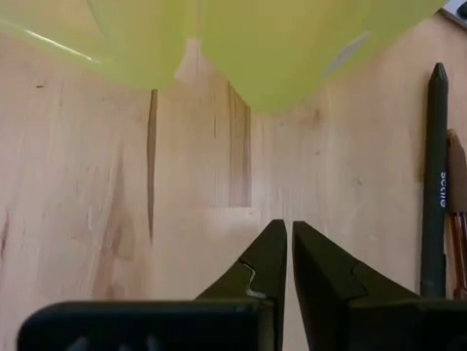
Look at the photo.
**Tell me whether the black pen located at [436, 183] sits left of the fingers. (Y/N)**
N

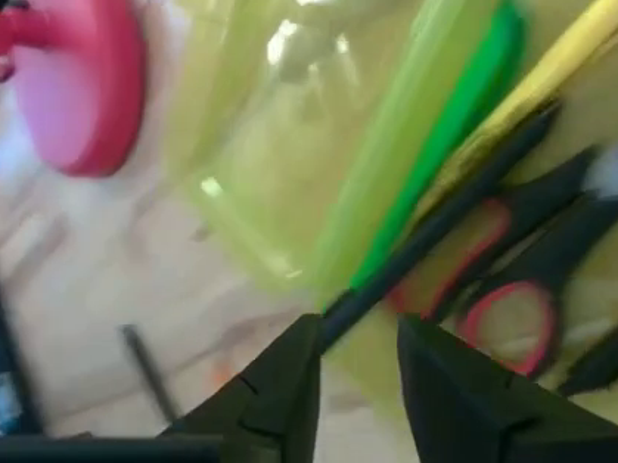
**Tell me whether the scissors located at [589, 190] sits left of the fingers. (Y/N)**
N

